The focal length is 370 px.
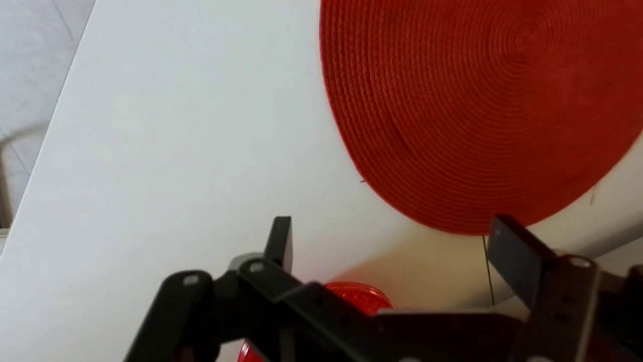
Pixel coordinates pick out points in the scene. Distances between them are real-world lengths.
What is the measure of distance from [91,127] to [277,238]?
19.9cm

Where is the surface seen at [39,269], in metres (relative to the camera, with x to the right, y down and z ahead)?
(-0.213, 0.065, 0.277)

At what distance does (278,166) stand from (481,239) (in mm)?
223

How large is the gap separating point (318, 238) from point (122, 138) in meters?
0.173

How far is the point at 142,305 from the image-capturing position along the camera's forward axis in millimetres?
304

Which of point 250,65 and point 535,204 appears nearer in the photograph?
point 250,65

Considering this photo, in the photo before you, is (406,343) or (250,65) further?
(250,65)

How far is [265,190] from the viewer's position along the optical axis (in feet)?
0.992

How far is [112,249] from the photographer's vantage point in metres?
0.286

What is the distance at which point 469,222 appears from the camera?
36.0cm

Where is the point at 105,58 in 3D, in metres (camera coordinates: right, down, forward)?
(-0.147, -0.084, 0.247)

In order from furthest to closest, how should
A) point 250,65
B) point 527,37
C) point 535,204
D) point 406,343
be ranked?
point 535,204 → point 527,37 → point 250,65 → point 406,343

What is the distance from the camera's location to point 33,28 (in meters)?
0.869

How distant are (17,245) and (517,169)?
42.3cm

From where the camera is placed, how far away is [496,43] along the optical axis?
311mm

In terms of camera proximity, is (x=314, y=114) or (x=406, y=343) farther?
(x=314, y=114)

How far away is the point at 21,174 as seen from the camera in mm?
961

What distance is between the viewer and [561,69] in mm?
334

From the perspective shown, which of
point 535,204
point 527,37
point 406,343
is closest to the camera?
point 406,343

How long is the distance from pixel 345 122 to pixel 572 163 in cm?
24.7

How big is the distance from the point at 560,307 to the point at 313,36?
0.795 feet

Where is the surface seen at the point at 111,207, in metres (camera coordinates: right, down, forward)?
(-0.160, 0.018, 0.277)

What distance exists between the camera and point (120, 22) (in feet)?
0.798
